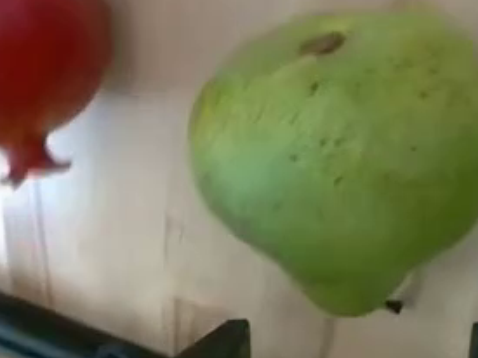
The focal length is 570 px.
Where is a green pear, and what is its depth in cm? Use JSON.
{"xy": [348, 155], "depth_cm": 10.8}
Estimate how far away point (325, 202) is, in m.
0.111
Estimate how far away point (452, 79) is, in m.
0.114
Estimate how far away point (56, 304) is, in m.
0.255
